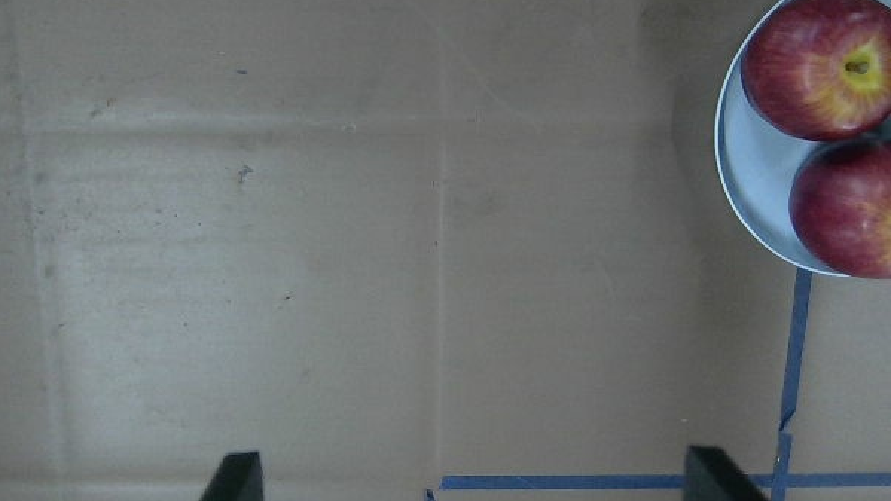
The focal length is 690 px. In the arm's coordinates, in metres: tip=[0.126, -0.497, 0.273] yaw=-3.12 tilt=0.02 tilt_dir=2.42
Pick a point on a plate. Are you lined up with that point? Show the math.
Plate: pixel (760, 158)
Spot straight below the gripper: (433, 260)
Gap right in the picture ≈ 0.196 m
Gap up in the picture ≈ 0.060 m
Picture right, in the arm's axes = (cos(yaw), sin(yaw)) = (cos(-3.12), sin(-3.12)) = (-1.000, -0.022)
Picture up, in the arm's axes = (-sin(yaw), cos(yaw)) = (0.022, -1.000)
Move = gap right · picture right + gap up · picture up = 0.196 · (-1.000, -0.022) + 0.060 · (0.022, -1.000) = (-0.195, -0.064) m
Target = tip + move = (0.126, -0.497) + (-0.195, -0.064) = (-0.069, -0.561) m
Distance to move = √((-0.195)² + (-0.064)²) = 0.205 m
Lined up (within 0.02 m)? 0.205 ≥ 0.02, so no
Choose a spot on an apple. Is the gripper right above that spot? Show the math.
Apple: pixel (817, 61)
Spot straight below the gripper: (433, 260)
Gap right in the picture ≈ 0.190 m
Gap up in the picture ≈ 0.110 m
Picture right, in the arm's axes = (cos(yaw), sin(yaw)) = (cos(-3.12), sin(-3.12)) = (-1.000, -0.022)
Picture up, in the arm's axes = (-sin(yaw), cos(yaw)) = (0.022, -1.000)
Move = gap right · picture right + gap up · picture up = 0.190 · (-1.000, -0.022) + 0.110 · (0.022, -1.000) = (-0.188, -0.114) m
Target = tip + move = (0.126, -0.497) + (-0.188, -0.114) = (-0.062, -0.611) m
Distance to move = √((-0.188)² + (-0.114)²) = 0.220 m
Lined up (within 0.02 m)? 0.220 ≥ 0.02, so no
